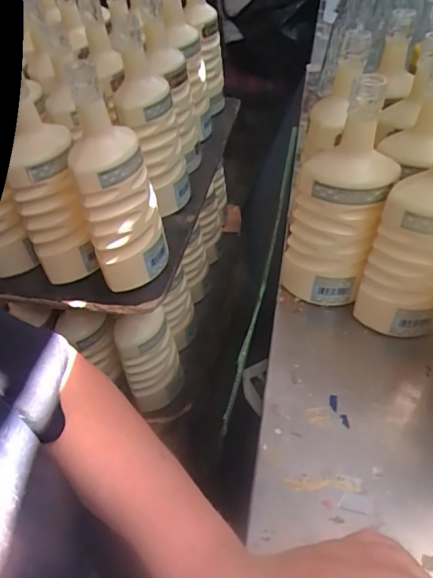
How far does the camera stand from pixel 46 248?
1.759 feet

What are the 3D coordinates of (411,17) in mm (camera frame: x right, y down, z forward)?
(213, -296, 501)

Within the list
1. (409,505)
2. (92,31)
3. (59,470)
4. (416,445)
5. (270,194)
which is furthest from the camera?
(270,194)

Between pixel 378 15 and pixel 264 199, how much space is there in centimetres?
85.9

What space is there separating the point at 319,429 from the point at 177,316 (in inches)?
14.32

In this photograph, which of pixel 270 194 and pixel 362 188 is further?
pixel 270 194

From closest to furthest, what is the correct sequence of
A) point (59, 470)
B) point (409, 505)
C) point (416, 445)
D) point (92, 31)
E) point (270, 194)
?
point (59, 470), point (409, 505), point (416, 445), point (92, 31), point (270, 194)

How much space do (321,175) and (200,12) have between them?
42.4cm

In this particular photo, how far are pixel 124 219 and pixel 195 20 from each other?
0.411 meters

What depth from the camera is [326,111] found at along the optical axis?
20.04 inches

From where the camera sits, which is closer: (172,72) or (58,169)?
(58,169)

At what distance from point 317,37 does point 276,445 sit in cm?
96.8

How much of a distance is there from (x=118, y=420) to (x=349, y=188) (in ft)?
0.979

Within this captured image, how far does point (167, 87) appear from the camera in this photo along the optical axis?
0.558 meters

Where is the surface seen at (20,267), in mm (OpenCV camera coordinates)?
(-250, -27, 586)

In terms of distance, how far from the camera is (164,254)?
580 millimetres

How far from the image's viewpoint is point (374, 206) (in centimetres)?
46.1

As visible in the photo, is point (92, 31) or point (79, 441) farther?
point (92, 31)

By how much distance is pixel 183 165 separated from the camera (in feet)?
2.125

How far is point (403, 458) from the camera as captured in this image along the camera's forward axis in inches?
16.86

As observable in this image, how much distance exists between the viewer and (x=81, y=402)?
351mm

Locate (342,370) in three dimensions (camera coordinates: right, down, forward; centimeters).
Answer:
(13.6, 8.8, 49.6)

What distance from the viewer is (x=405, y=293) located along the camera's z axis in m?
0.478
